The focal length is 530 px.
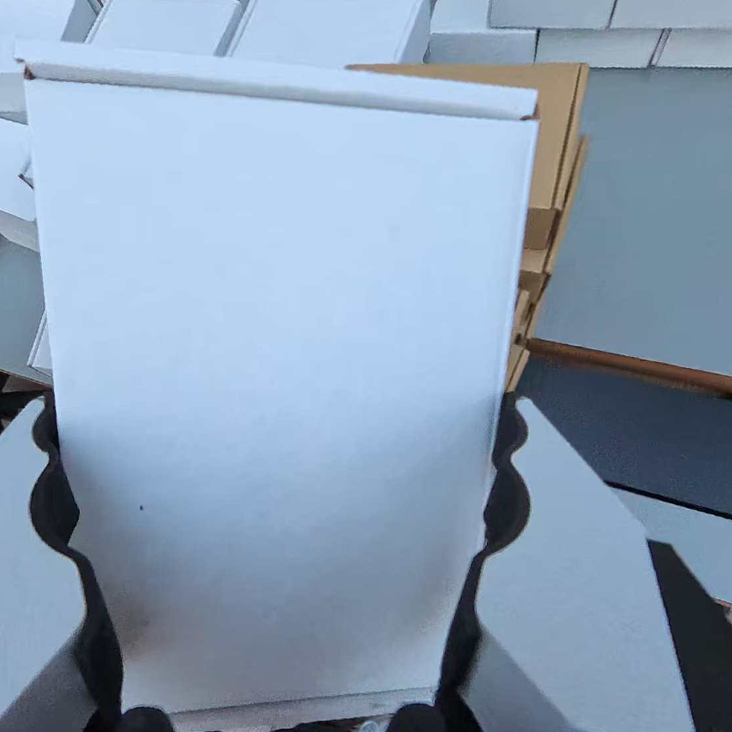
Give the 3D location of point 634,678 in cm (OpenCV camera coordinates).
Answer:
(3.2, 3.8, 6.6)

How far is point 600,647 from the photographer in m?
0.069

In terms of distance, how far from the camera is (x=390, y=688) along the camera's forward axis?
15.7 centimetres

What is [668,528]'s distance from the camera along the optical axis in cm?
45.7

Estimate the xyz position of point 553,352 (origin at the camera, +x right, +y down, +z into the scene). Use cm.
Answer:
(16.8, -0.6, 53.5)

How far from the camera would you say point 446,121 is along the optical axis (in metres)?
0.119

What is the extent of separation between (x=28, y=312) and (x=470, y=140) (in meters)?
0.684

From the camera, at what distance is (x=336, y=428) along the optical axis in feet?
0.424

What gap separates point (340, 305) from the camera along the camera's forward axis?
0.400 feet

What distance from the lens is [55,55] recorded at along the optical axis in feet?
0.314

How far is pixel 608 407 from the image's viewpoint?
0.498 metres

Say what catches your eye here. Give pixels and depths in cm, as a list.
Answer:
- grey table (718, 219): 54.6 cm

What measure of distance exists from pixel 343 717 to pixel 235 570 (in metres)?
0.066
